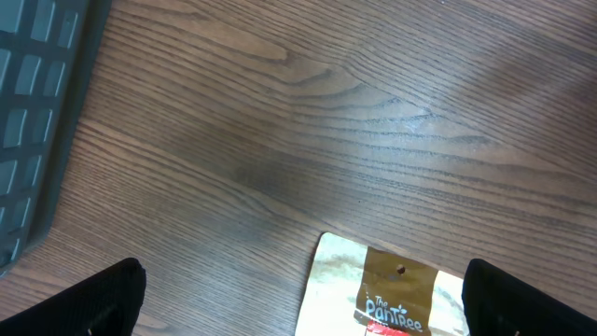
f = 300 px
Say which is more distant from the camera: the surface at (178, 14) or the surface at (24, 15). The surface at (178, 14) is the farther one.
camera to the surface at (319, 152) distance pls Close to 266 mm.
What is the depth value of the surface at (429, 193)? The surface at (429, 193) sits about 267 mm away.
Could you estimate how far the surface at (155, 103) is from the camera? Around 267 mm.
From the camera, how far is the surface at (395, 271)? Roughly 272 mm.
Does the surface at (81, 135) fall at a range of less than 660 mm from the camera? Yes.
Judging from the image, how far is the surface at (81, 135) from the surface at (178, 14)? Roughly 141 mm.
